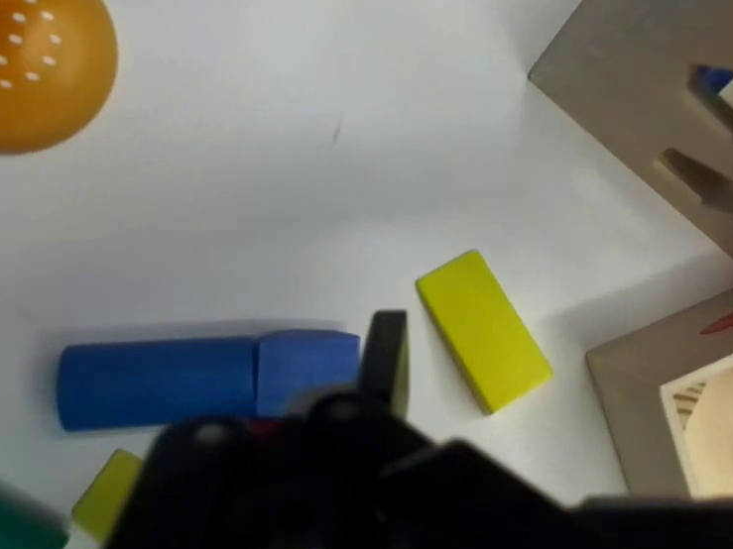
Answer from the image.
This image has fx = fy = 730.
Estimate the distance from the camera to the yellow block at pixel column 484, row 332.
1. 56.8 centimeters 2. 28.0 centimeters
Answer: 2
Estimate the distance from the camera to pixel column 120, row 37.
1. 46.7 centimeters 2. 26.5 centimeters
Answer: 2
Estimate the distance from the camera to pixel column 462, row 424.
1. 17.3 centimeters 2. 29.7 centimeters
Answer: 2
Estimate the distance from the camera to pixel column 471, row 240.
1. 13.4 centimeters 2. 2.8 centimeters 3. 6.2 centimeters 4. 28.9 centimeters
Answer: 4
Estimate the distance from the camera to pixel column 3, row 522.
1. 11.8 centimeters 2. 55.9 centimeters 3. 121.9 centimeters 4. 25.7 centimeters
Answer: 4
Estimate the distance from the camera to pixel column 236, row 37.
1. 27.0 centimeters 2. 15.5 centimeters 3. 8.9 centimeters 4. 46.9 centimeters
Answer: 1
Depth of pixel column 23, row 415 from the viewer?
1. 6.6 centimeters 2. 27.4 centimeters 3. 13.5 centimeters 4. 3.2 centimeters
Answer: 2
